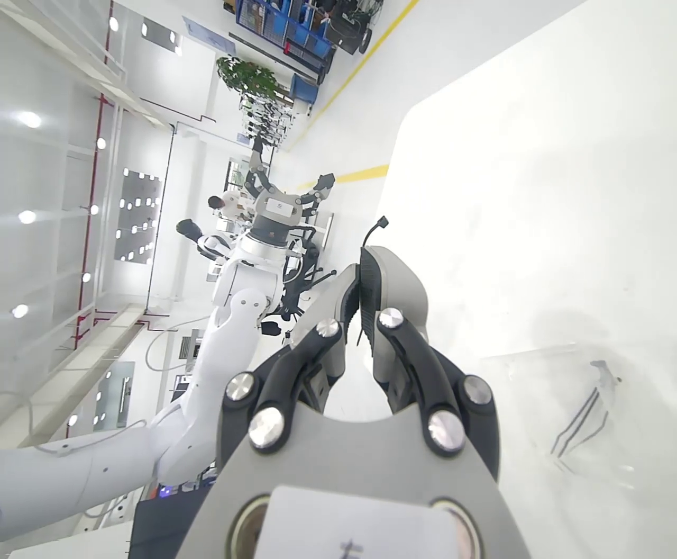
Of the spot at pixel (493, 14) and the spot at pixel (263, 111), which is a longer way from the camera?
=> the spot at pixel (263, 111)
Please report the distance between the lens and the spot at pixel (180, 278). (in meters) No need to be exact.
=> 6.2 m
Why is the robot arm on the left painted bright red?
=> The robot arm on the left is white, not bright red.
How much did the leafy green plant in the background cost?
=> The photo can't tell me what the plant cost.
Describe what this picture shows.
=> A grey and black robot gripper reaches over a white surface with a clear plastic bag on it, with a white robot arm, other robotic equipment, a green plant and a blue cart in a bright indoor space behind it.
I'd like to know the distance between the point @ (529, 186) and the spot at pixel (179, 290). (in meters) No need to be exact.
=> 7.8 m
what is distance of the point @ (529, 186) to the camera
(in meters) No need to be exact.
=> 0.3 m
